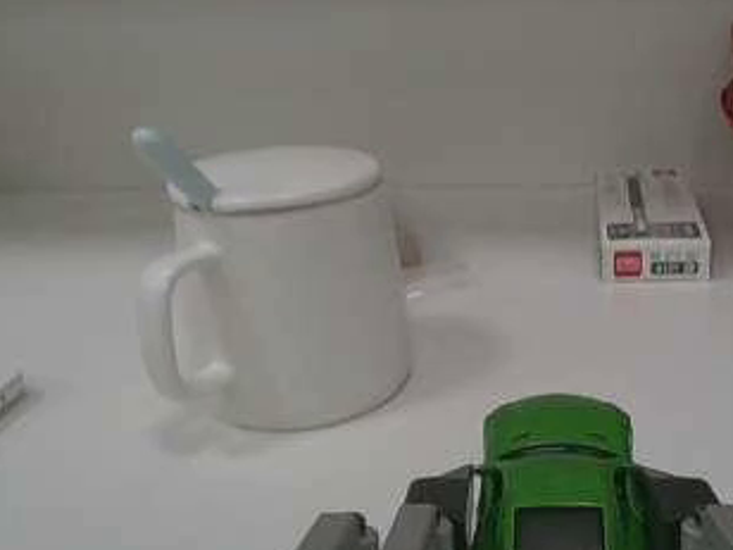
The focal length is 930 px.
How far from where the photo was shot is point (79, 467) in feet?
1.227

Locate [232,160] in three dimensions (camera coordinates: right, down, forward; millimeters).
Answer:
(-55, -48, 404)

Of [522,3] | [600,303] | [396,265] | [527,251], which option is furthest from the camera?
[522,3]

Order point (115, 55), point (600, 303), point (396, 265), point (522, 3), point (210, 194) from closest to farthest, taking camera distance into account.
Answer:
point (210, 194) < point (396, 265) < point (600, 303) < point (522, 3) < point (115, 55)

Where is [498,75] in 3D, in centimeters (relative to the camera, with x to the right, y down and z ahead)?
(9.2, -13.9, 64.4)

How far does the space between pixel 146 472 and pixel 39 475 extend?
42 millimetres

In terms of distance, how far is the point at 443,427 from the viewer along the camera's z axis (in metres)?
0.368

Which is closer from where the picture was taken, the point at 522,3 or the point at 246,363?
the point at 246,363

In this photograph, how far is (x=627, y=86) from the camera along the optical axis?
621 mm

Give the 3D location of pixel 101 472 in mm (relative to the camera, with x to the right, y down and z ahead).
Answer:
(-98, 75, 368)

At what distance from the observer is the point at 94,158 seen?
761mm

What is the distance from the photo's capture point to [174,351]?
352mm

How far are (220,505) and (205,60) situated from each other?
17.36 inches

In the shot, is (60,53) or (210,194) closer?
(210,194)

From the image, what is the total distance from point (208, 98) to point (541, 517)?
1.885 feet

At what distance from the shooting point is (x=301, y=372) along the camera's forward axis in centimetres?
36.8

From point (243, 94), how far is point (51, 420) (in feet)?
1.157

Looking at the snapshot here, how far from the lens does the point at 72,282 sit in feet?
1.877

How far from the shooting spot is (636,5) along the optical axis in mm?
599

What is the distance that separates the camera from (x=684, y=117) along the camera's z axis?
2.023 ft

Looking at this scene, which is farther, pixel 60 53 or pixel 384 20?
pixel 60 53

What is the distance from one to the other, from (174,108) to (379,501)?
0.470 metres

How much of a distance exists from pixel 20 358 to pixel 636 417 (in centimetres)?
29.9
